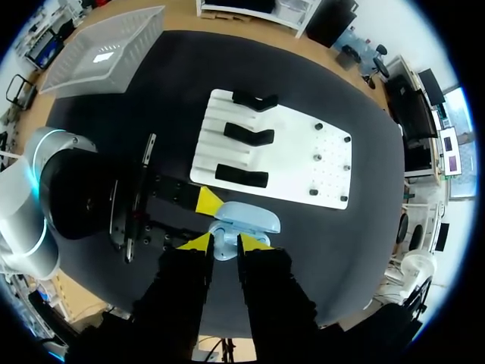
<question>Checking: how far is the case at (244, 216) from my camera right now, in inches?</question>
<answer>4.2</answer>
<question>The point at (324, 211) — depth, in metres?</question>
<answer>0.255</answer>
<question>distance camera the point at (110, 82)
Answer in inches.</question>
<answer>7.1</answer>
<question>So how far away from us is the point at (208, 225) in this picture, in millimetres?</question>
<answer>232</answer>
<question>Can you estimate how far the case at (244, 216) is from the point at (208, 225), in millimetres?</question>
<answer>141</answer>
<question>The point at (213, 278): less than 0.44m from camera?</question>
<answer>Yep.</answer>
